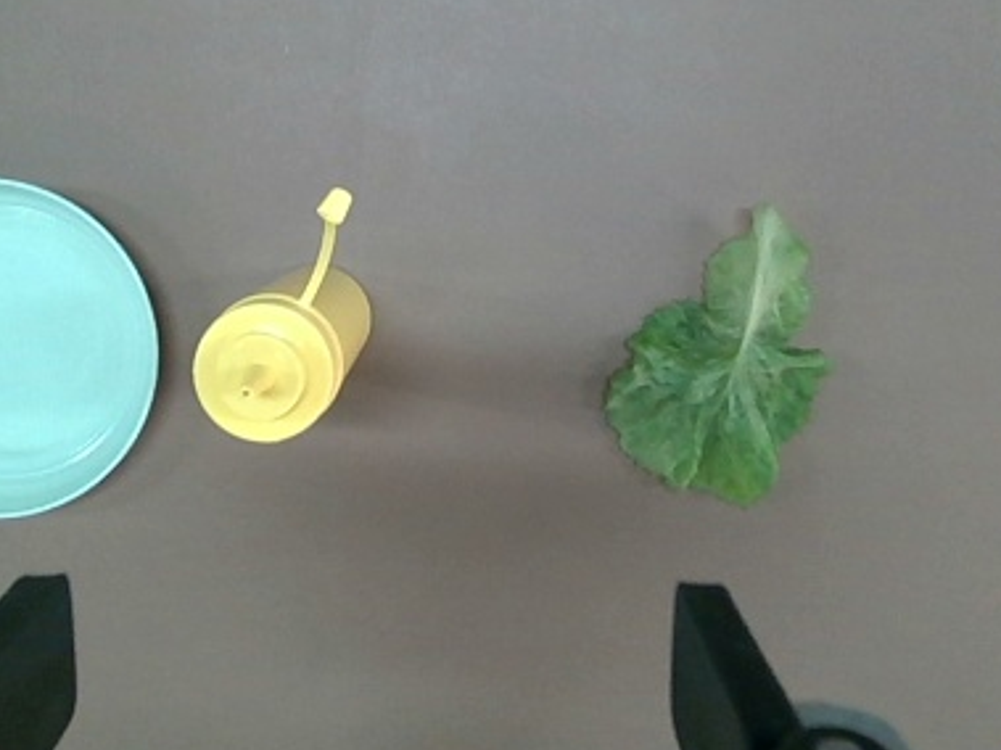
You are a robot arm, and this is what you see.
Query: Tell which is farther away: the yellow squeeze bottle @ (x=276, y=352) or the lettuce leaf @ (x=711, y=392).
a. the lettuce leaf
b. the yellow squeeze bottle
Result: a. the lettuce leaf
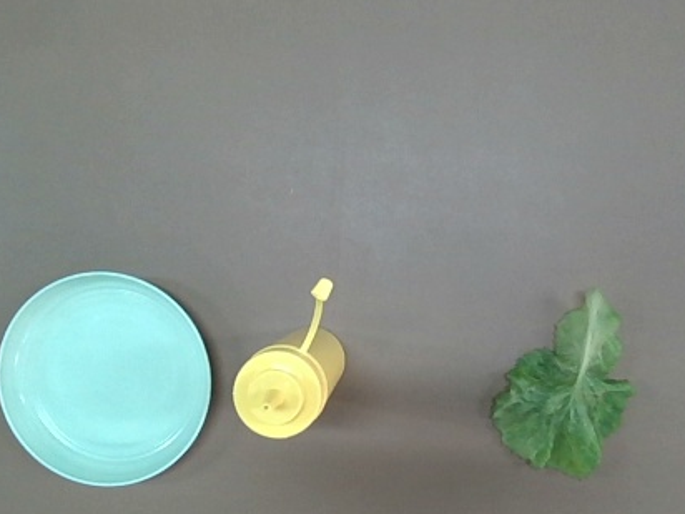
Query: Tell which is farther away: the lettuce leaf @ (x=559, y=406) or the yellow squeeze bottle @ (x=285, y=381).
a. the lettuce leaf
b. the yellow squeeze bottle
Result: a. the lettuce leaf
